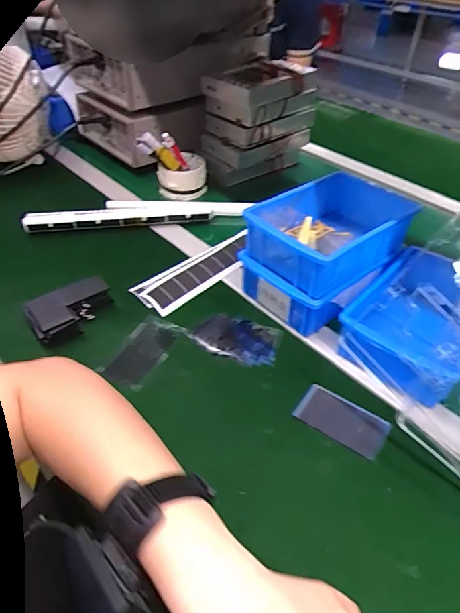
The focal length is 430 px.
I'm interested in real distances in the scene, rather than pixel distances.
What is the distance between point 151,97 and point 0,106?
315 millimetres

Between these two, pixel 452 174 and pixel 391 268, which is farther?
pixel 452 174

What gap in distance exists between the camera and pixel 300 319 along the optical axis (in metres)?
0.531

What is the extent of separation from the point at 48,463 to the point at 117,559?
80 mm

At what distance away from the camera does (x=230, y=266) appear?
62.8cm

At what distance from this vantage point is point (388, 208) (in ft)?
2.083

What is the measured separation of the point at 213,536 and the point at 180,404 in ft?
0.680

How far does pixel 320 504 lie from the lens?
388mm

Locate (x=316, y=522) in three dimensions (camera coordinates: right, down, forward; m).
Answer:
(0.076, 0.190, 0.377)

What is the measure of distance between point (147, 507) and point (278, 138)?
735 millimetres

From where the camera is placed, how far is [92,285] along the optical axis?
0.537 meters

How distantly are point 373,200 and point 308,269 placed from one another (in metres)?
0.219

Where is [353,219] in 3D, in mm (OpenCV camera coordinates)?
(186, -130, 643)

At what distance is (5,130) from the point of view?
2.446ft

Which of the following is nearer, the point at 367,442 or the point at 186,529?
the point at 186,529

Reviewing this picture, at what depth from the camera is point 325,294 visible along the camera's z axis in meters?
0.499

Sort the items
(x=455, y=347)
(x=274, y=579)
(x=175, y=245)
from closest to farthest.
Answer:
(x=274, y=579) → (x=455, y=347) → (x=175, y=245)

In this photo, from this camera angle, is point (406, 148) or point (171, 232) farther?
point (406, 148)

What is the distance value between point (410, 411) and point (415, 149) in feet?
2.536

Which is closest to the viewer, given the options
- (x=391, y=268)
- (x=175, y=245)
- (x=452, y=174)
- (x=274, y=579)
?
(x=274, y=579)

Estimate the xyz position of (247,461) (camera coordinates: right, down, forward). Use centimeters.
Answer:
(1.6, 14.9, 41.1)

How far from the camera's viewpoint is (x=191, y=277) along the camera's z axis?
599 mm

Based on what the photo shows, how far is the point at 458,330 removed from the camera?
0.449 meters
